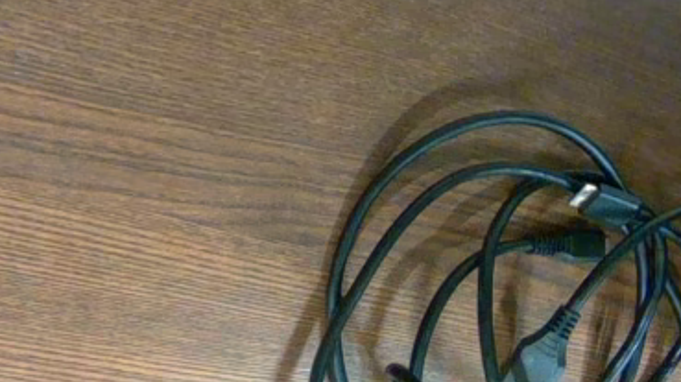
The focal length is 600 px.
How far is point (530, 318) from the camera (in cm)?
27.1
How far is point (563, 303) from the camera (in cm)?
27.5
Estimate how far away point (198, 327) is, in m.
0.229
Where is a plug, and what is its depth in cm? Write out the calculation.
Position in the image: (532, 373)
Edge pixels: (517, 349), (562, 372)
Apparent span = sqrt((562 - 517)**2 + (372 - 349)**2) = 51 px
True span ~ 2.3 cm
Distance = focal length * true span / apparent span = 600 * 2.3 / 51 = 27.1 cm
